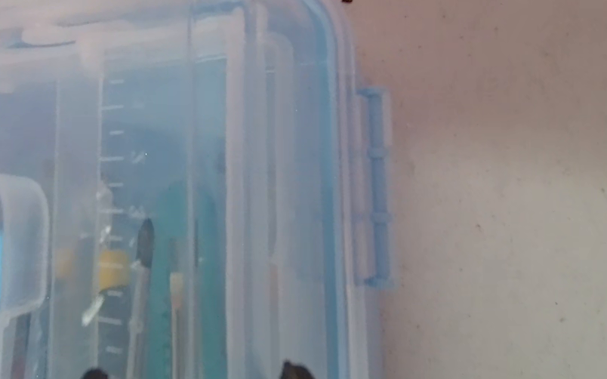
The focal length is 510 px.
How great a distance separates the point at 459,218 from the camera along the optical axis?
20.5 centimetres

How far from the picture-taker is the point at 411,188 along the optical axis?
0.209 m

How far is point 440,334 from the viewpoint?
20.7 centimetres

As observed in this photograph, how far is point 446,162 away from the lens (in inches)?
8.08

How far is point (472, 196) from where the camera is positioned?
20.3 centimetres

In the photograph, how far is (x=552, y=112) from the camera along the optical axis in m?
0.195

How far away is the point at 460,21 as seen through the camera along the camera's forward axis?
0.203 m

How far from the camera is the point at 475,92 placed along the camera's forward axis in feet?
0.662

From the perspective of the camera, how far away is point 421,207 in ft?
0.682
